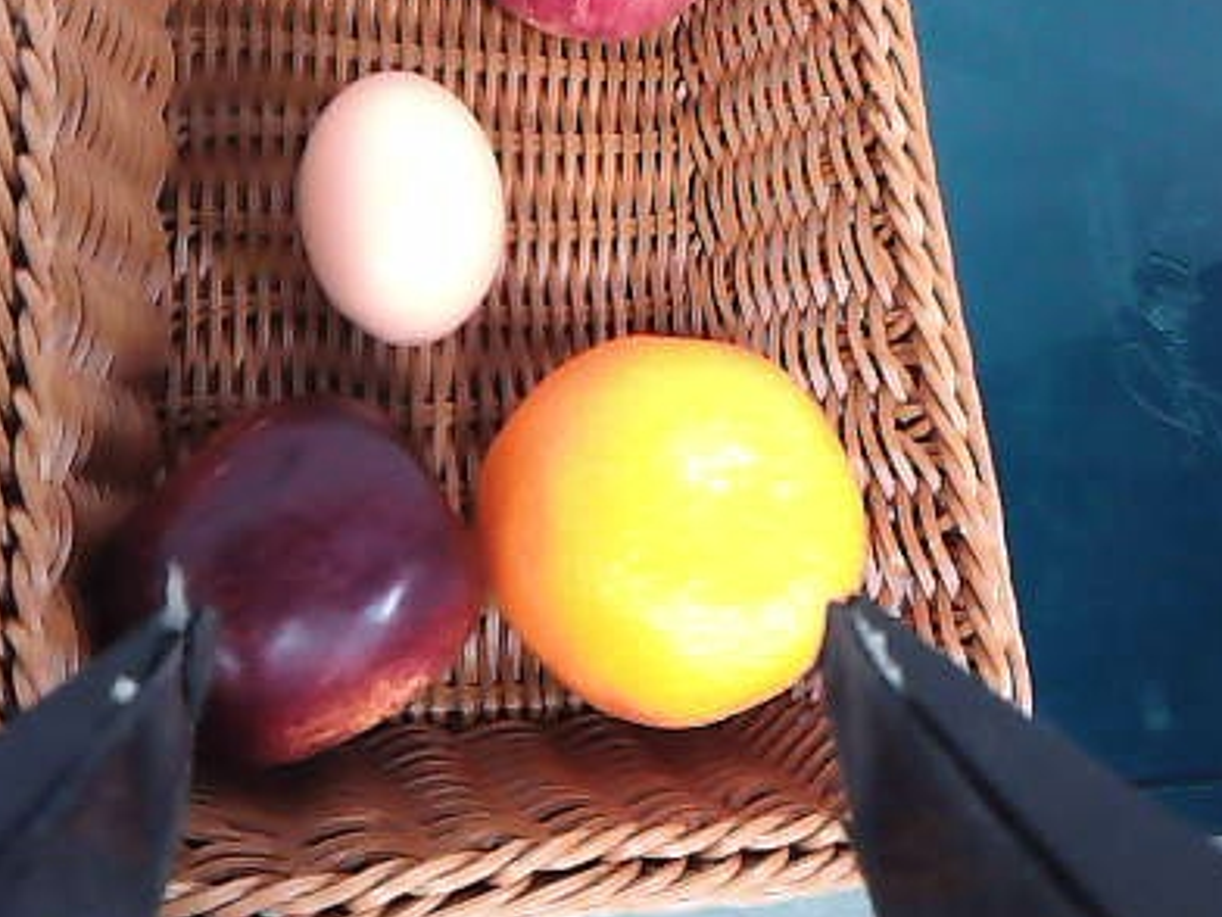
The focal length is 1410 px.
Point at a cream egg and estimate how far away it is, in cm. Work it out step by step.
Pixel: (400, 201)
Endpoints: (402, 73), (402, 344)
Size in pixels = 344 − 73 = 271 px
Actual size ≈ 5.9 cm
Depth = focal length × actual size / size in pixels = 1410 × 5.9 / 271 = 30.7 cm
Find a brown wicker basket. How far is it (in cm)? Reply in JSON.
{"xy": [54, 182], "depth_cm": 25.7}
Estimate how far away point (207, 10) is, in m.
0.333
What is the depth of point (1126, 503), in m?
0.375
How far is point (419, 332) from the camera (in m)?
0.297
